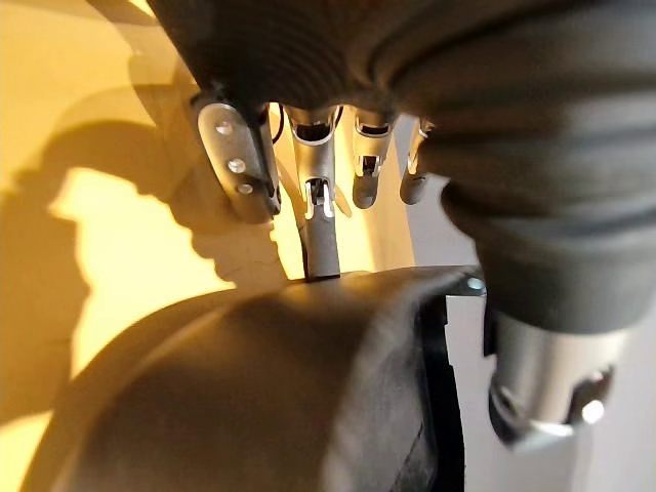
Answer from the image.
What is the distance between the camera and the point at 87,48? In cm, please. Approximately 9.8 centimetres
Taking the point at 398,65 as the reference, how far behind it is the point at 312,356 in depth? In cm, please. Approximately 3.1 centimetres
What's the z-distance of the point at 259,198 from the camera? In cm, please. Approximately 12.1 centimetres
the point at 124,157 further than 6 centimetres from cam Yes
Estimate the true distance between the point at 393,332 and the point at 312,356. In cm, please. Approximately 2.6 centimetres
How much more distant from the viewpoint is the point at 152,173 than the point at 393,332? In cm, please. Approximately 2.1 centimetres
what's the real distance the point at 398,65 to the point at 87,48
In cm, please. Approximately 10.4 centimetres
